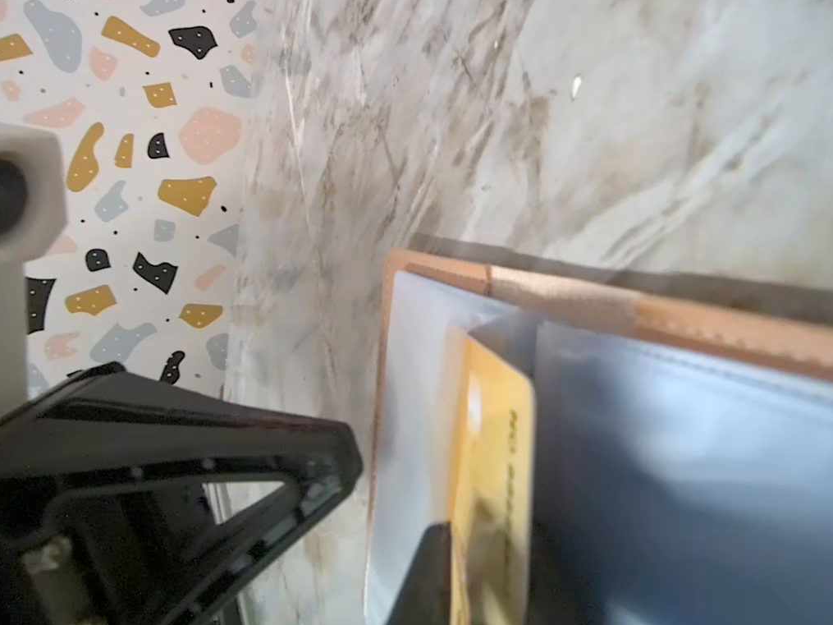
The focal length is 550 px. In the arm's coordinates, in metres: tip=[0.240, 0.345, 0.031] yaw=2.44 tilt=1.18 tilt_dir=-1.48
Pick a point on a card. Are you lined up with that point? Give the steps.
Card: pixel (492, 457)
Going straight down, the gripper lands at: (562, 540)
Error right in the image ≈ 0.007 m, ignoring height (the point only appears left of the landing spot because of the viewpoint)
Error up in the image ≈ 0.015 m
Image right, in the arm's axes = (cos(yaw), sin(yaw)) = (cos(2.44), sin(2.44)) = (-0.764, 0.645)
Image up, in the arm's axes = (-sin(yaw), cos(yaw)) = (-0.645, -0.764)
Move = error right × image right + error up × image up = 0.007 × (-0.764, 0.645) + 0.015 × (-0.645, -0.764) = (-0.015, -0.007) m
Target = tip + move = (0.240, 0.345) + (-0.015, -0.007) = (0.225, 0.338) m
Length of the move = √((-0.015)² + (-0.007)²) = 0.017 m
Lined up (within 0.02 m)? 0.017 < 0.02, so yes
